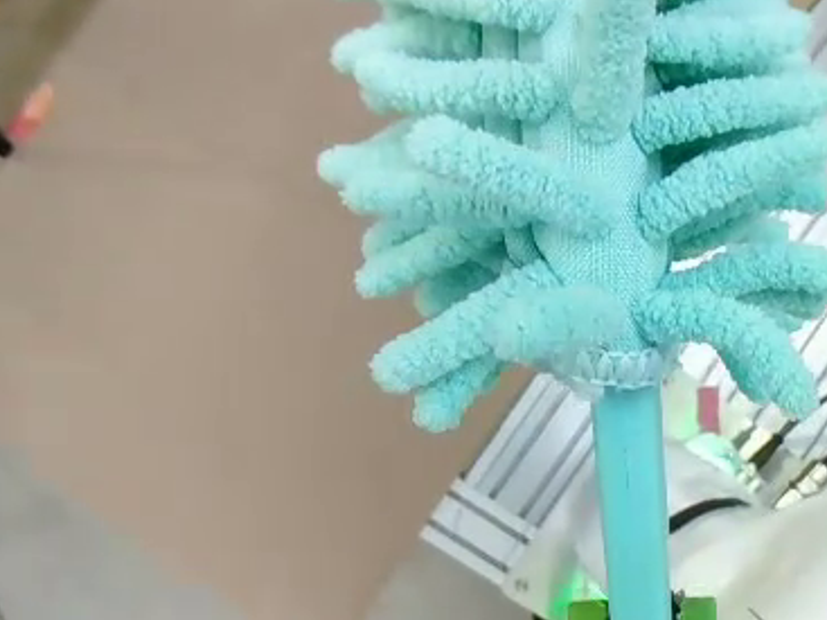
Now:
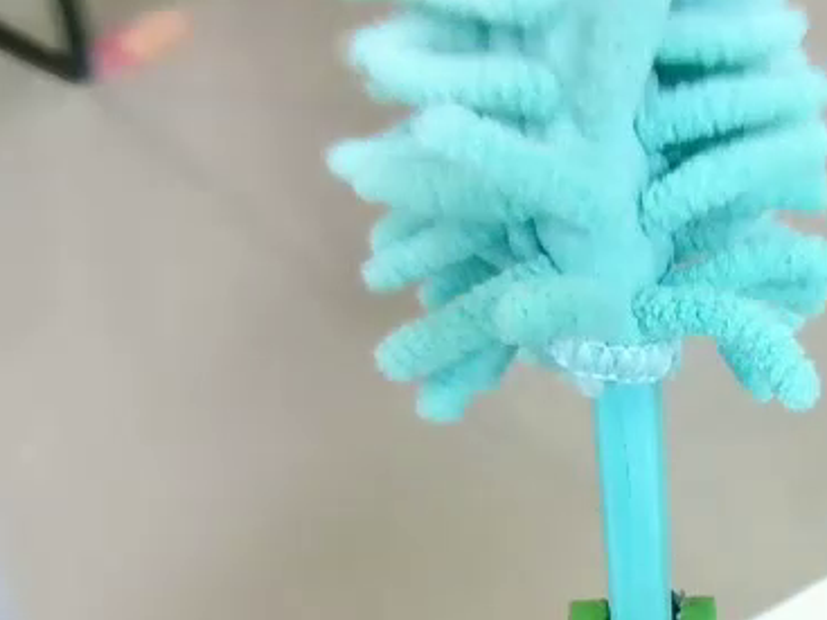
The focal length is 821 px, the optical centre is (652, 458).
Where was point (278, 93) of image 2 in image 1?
[207, 291]
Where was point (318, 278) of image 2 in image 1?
[242, 436]
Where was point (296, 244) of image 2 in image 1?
[224, 410]
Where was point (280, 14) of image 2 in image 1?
[206, 226]
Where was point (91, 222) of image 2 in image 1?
[69, 384]
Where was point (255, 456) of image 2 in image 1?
[199, 567]
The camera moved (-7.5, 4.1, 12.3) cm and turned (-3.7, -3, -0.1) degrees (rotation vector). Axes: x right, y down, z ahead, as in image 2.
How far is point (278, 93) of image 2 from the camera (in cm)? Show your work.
In image 1: (207, 291)
Lens distortion: too large to triangulate
Depth by eye: about 33.9 cm
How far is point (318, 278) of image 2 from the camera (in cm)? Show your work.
In image 1: (242, 436)
Lens distortion: too large to triangulate
Depth by eye: about 36.4 cm
